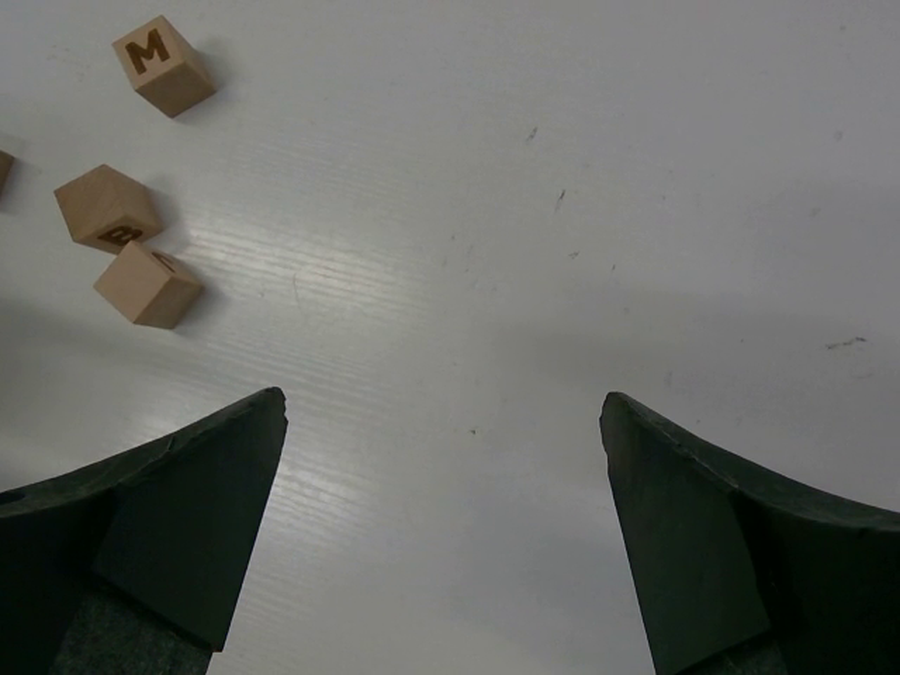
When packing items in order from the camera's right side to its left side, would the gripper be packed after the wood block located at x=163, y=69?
no
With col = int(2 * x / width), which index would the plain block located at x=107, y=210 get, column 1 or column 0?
column 0
